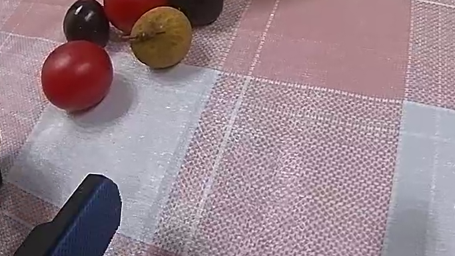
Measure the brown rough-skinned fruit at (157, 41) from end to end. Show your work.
Actual span ≈ 2.5 cm
Opposite edges: (143, 62), (180, 12)
Span in pixels = √((180 − 143)² + (62 − 12)²) = 62 px
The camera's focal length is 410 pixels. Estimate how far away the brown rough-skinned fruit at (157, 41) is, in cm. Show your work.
Distance = focal length × actual span / span in pixels = 410 × 2.5 / 62 = 16.5 cm
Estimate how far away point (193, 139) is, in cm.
14.9
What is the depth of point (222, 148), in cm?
14.6
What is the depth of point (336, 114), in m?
0.152
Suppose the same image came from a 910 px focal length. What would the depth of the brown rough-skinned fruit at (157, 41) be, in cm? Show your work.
Distance = focal length × actual span / span in pixels = 910 × 2.5 / 62 = 36.7 cm
